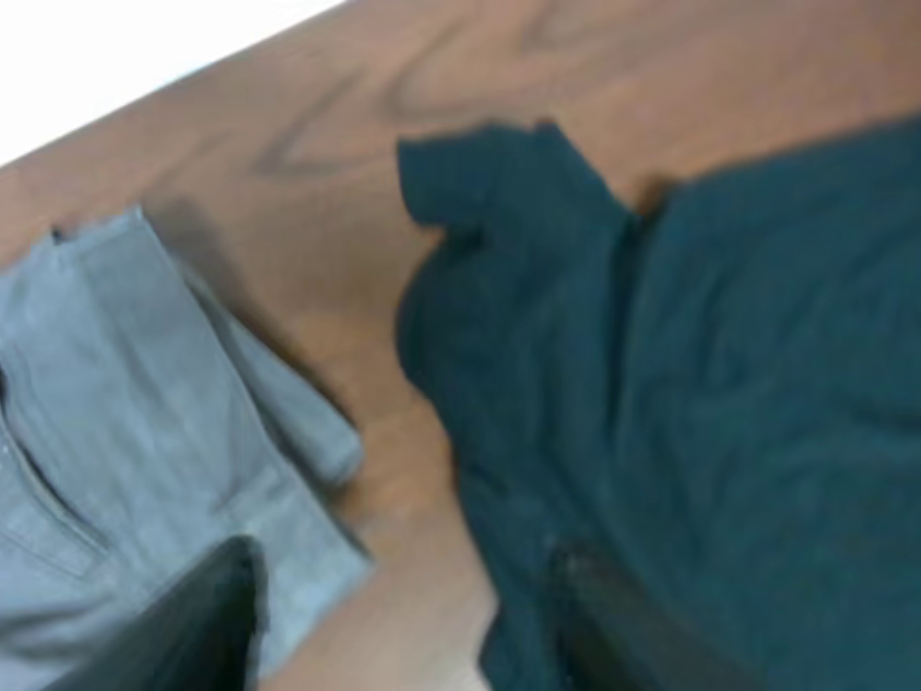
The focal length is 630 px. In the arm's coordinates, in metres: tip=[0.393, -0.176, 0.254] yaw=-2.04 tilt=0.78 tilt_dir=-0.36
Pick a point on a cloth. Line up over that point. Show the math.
Cloth: at (712, 371)
Where the gripper would land: (447, 558)
Offset right in the picture: about 0.150 m
Offset up in the picture: about 0.102 m
Picture right, in the arm's axes = (cos(yaw), sin(yaw)) = (cos(-2.04), sin(-2.04)) = (-0.452, -0.892)
Picture up, in the arm's axes = (-sin(yaw), cos(yaw)) = (0.892, -0.452)
Move = offset right * picture right + offset up * picture up = 0.150 * (-0.452, -0.892) + 0.102 * (0.892, -0.452) = (0.023, -0.180) m
Target = tip + move = (0.393, -0.176) + (0.023, -0.180) = (0.416, -0.356) m
Distance to move = sqrt(0.023^2 + (-0.180)^2) = 0.181 m
Lined up already (within 0.02 m)? 0.181 >= 0.02, so no
